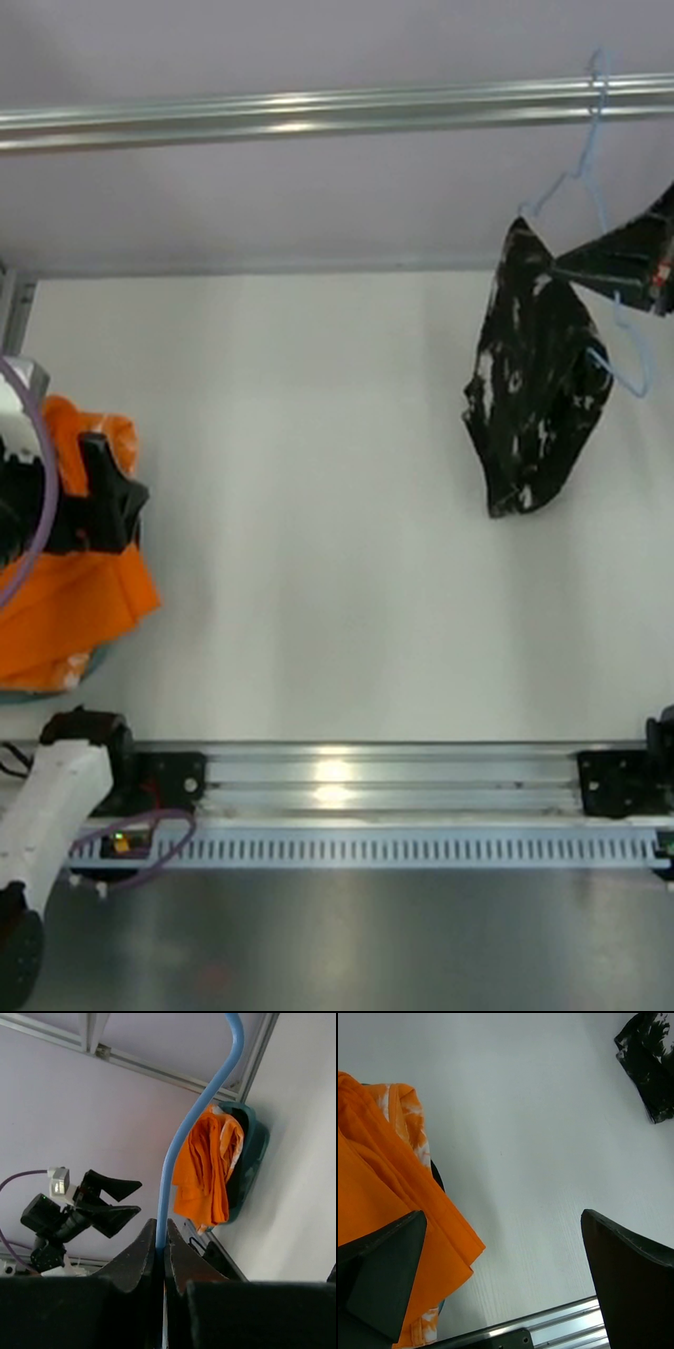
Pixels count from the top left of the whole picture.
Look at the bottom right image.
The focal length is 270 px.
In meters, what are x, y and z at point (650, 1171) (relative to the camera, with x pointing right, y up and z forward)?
(0.279, 0.018, 0.530)

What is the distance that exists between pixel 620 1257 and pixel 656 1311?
0.99 inches

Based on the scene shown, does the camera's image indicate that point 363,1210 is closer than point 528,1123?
Yes

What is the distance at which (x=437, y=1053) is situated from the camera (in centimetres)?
50.8

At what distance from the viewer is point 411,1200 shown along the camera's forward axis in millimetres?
309

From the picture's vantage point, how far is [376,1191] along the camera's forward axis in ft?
0.894

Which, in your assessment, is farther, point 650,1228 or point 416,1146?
point 650,1228

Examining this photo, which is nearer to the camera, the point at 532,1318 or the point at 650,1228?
the point at 532,1318

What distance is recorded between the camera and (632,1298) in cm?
8.9

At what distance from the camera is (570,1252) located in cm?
47.4

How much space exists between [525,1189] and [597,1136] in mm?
179

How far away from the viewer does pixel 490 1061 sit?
0.523 meters

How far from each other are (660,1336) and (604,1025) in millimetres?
652

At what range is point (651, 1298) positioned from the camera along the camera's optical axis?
0.256ft

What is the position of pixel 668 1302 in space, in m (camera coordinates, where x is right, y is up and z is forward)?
(0.041, -0.031, 0.069)

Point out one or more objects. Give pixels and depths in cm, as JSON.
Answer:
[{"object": "orange garment", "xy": [349, 1181], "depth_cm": 26.4}]

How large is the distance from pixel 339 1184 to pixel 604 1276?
256 millimetres

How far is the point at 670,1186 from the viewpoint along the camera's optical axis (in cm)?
53.0
